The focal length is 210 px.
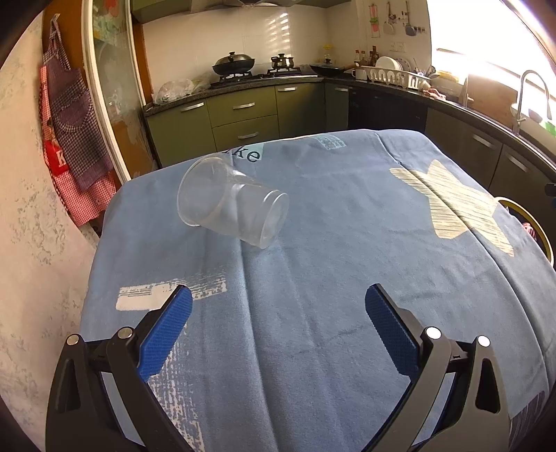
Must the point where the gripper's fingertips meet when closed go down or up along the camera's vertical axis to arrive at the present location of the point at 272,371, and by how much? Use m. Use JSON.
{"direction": "down", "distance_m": 0.058}

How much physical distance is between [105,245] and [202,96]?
1.260 m

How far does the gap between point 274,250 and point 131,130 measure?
112.1 cm

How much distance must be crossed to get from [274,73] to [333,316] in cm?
176.8

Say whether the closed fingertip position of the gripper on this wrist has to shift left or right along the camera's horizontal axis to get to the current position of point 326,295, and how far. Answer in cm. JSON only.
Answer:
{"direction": "right", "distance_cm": 3.9}

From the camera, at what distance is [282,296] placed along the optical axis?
0.527 feet

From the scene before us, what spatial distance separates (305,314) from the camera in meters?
0.147

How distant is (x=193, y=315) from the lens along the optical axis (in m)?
0.152

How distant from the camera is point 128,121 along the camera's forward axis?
0.802 meters

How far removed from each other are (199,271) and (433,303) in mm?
208

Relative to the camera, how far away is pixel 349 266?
0.174 m

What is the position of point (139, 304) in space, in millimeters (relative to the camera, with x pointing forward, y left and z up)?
(159, 125, -69)

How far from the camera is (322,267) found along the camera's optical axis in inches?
6.96

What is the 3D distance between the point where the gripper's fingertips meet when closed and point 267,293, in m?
0.037

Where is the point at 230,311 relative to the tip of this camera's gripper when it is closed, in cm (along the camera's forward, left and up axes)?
(2.3, 3.5, -2.8)

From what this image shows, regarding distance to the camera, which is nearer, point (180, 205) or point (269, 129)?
point (180, 205)

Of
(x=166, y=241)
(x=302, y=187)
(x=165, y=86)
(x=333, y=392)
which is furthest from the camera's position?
(x=165, y=86)

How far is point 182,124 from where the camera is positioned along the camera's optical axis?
45.86 inches

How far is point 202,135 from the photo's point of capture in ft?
4.140

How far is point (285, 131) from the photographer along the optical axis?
145.9 centimetres

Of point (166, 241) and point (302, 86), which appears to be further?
point (302, 86)

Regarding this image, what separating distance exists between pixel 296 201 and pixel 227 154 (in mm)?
149

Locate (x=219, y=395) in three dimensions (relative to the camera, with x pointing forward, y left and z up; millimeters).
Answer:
(105, 36, -108)

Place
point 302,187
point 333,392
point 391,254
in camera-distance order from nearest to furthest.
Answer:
1. point 333,392
2. point 391,254
3. point 302,187

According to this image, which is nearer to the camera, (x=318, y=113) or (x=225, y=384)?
(x=225, y=384)

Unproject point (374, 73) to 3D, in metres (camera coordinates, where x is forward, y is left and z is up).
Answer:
(1.077, -0.685, 1.087)

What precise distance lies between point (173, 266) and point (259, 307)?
0.098 metres
